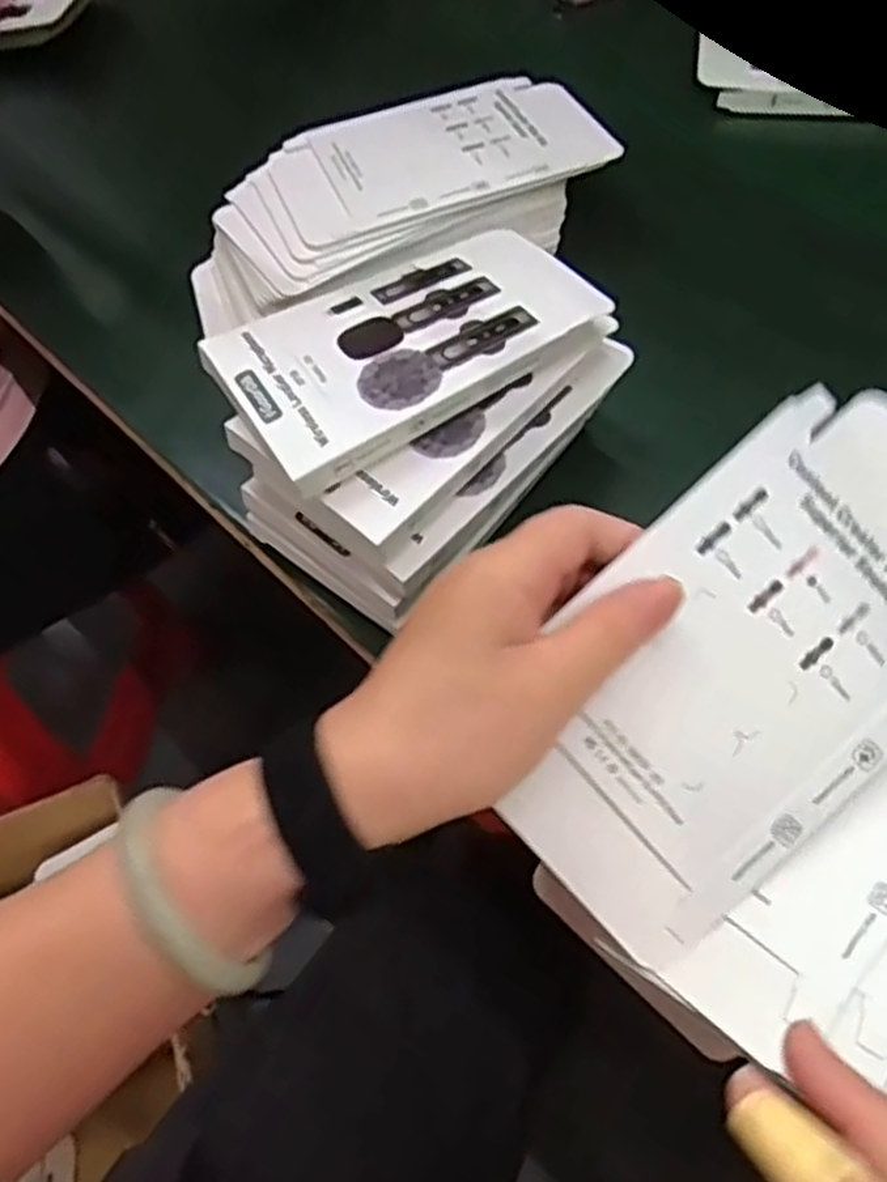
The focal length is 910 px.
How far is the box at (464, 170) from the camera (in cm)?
55.3
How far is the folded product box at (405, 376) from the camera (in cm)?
41.6
